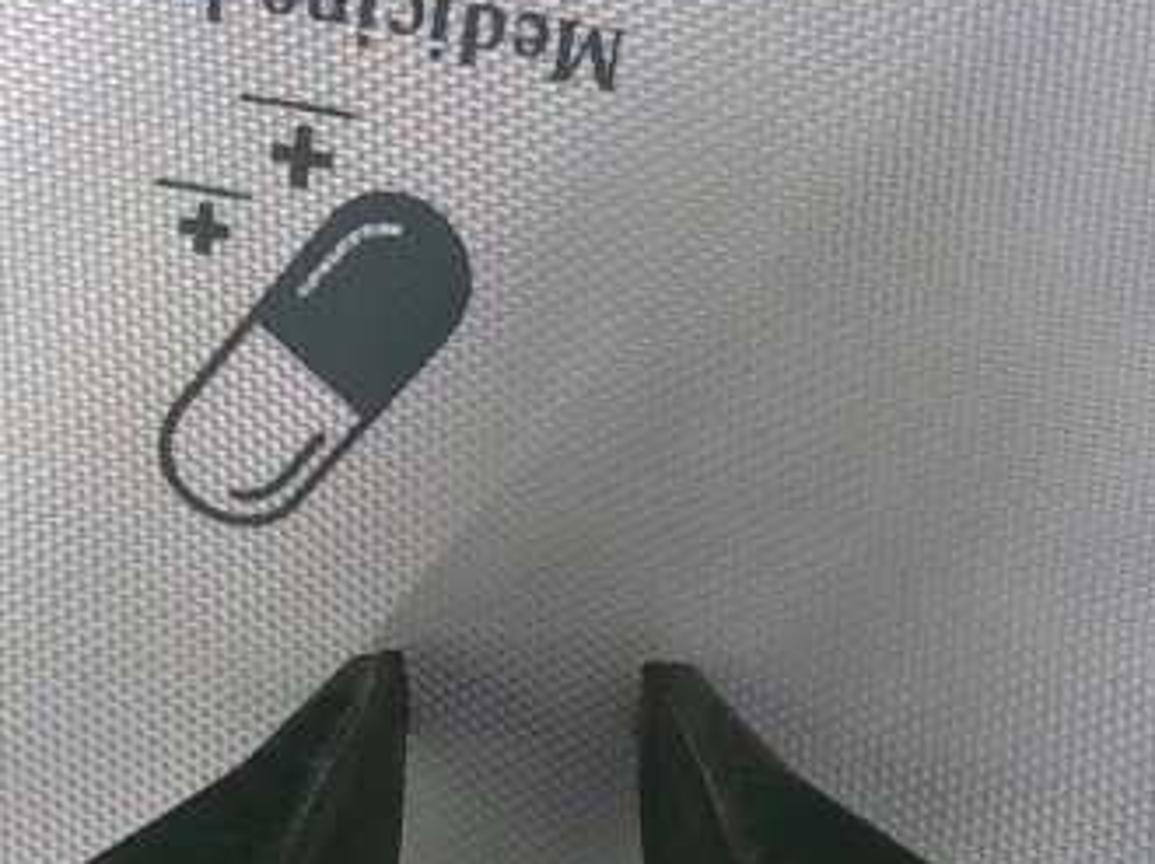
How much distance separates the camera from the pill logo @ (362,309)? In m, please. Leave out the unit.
0.139
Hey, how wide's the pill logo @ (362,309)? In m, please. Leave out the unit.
0.016
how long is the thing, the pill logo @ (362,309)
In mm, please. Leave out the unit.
39
